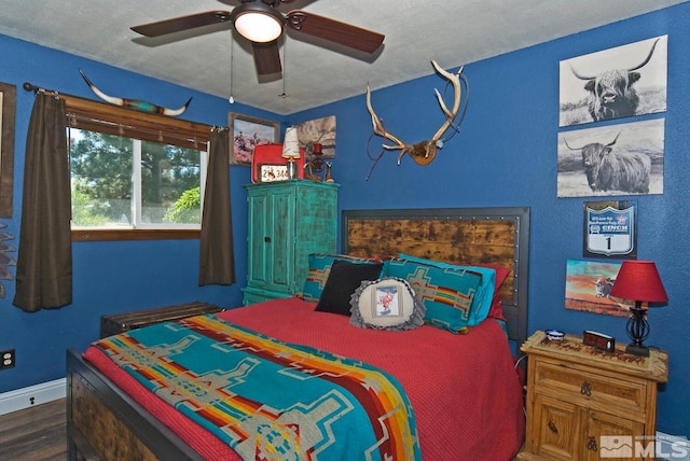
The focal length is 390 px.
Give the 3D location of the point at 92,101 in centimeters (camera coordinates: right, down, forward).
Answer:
(-197, -100, 302)

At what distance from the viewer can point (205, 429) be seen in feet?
4.00

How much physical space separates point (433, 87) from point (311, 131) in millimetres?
1466

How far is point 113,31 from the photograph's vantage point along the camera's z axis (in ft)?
8.39

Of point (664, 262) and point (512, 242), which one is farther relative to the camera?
point (512, 242)

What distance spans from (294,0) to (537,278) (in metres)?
2.21

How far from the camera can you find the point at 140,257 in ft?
11.0

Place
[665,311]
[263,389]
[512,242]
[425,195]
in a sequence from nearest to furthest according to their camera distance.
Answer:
[263,389], [665,311], [512,242], [425,195]

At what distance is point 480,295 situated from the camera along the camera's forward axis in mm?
2395

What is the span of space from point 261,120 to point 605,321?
353cm

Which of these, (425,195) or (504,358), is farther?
(425,195)

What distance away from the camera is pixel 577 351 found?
2094mm

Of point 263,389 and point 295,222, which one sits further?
point 295,222

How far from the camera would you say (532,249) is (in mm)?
2633

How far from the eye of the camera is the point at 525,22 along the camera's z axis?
2.36m

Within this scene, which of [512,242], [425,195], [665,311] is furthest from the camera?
[425,195]

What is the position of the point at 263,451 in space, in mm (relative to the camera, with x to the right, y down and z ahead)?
(-234, 637, 1115)

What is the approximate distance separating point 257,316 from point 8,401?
185 centimetres

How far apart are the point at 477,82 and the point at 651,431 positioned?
236 centimetres

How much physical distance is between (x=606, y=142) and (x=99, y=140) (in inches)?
144

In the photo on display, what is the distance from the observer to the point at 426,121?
3193 millimetres

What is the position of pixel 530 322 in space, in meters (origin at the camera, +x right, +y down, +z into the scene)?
(1.26, 0.63, 2.64)

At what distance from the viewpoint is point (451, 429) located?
66.5 inches
